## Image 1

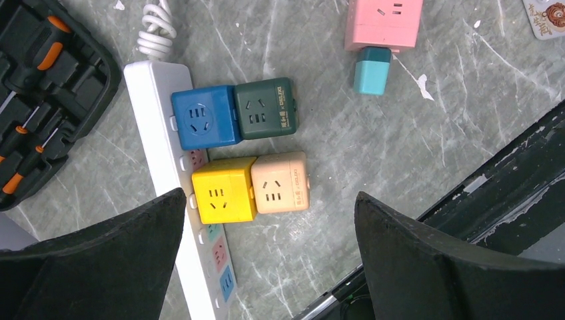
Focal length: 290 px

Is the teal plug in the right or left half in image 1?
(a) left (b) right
(b) right
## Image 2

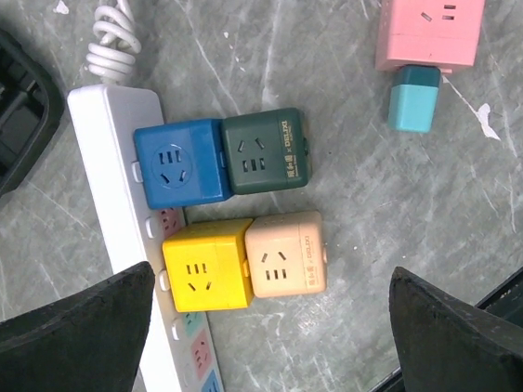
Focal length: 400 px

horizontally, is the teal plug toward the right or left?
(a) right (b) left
(a) right
